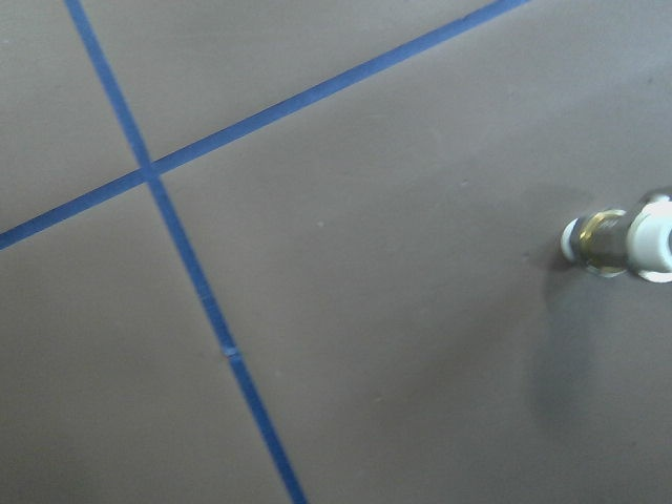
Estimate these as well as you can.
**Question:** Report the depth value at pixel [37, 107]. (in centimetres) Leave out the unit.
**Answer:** 33.0

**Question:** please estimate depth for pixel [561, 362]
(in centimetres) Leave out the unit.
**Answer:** 33.0

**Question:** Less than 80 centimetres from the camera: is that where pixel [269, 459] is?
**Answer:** Yep.

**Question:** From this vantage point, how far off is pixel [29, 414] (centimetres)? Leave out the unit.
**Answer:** 32.9

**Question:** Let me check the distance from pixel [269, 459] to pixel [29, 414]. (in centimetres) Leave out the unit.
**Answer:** 16.5

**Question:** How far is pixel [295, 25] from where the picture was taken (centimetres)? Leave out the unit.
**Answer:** 33.1

